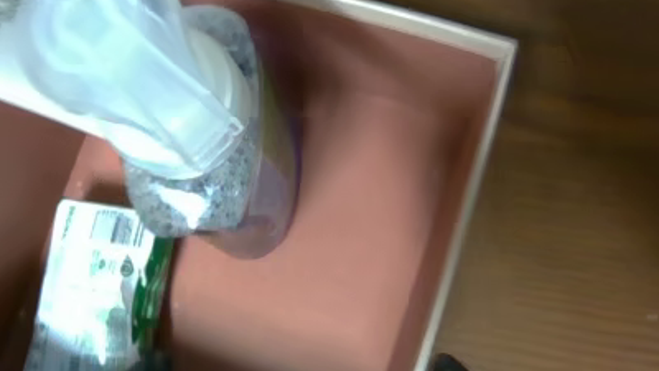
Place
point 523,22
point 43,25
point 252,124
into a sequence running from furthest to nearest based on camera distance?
point 523,22 → point 252,124 → point 43,25

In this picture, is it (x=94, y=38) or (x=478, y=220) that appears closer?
(x=94, y=38)

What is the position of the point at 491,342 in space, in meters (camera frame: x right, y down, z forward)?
(0.074, 0.072, 0.246)

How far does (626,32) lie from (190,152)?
230 mm

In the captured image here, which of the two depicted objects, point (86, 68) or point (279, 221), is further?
point (279, 221)

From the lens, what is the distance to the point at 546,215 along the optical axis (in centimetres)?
25.4

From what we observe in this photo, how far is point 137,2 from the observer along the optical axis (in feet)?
0.357

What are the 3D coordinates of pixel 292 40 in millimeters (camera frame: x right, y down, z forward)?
(-16, -62, 229)

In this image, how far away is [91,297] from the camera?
23.3 centimetres

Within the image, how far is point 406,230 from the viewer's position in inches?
10.12

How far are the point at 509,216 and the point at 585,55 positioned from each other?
8.7 cm

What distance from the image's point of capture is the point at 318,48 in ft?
0.749

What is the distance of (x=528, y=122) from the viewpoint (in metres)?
0.262

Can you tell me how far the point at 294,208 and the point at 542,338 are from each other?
0.420 ft

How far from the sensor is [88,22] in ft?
0.349

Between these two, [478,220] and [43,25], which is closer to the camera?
[43,25]

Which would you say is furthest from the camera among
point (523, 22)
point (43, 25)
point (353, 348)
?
point (523, 22)

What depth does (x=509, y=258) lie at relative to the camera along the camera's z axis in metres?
0.252

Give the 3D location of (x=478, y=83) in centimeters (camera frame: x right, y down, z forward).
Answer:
(5.6, -3.9, 20.7)

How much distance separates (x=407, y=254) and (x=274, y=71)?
11.2 cm

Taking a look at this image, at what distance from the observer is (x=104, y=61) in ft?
0.361

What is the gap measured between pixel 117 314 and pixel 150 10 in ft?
0.541
